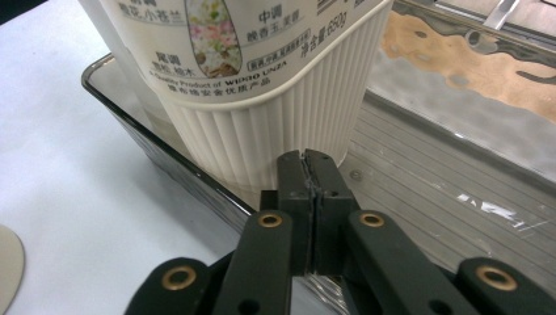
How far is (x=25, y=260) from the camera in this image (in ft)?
0.565

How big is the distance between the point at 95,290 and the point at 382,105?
225 millimetres

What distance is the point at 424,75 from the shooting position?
189mm

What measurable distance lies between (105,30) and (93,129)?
14.1cm

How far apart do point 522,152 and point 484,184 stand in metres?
0.031

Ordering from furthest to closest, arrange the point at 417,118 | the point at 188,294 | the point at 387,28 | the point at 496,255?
the point at 417,118
the point at 387,28
the point at 496,255
the point at 188,294

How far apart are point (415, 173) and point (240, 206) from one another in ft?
0.476

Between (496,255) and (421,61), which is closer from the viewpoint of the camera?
(496,255)

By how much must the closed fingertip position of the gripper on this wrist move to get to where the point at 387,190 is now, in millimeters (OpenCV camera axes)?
(62, 15, 71)

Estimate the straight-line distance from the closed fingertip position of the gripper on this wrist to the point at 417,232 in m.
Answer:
0.101

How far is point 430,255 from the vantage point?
16.2cm

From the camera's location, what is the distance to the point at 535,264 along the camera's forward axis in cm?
15.8

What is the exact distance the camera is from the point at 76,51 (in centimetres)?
26.9

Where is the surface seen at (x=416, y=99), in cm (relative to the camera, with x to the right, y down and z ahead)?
(10.1, -4.2, 20.6)

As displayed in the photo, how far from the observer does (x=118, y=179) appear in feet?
0.648

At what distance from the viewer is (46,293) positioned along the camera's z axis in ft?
0.533

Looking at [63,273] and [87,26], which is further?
[87,26]

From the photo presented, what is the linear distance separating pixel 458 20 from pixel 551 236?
0.444ft

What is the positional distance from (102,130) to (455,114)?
0.850 ft

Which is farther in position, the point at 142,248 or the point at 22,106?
the point at 22,106

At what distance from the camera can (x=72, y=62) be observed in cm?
26.2

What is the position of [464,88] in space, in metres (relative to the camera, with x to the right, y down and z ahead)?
(0.117, -0.043, 0.177)

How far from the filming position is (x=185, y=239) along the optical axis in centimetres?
17.4

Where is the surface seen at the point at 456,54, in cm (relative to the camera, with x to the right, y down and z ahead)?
(10.5, -6.0, 16.6)

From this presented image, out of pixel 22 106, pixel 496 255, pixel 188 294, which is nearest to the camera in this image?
pixel 188 294

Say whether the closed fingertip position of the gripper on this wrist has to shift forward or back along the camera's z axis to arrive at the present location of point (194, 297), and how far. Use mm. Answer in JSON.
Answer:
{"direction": "back", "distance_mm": 61}

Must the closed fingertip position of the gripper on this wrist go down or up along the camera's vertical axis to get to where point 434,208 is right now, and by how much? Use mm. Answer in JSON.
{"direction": "down", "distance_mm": 25}
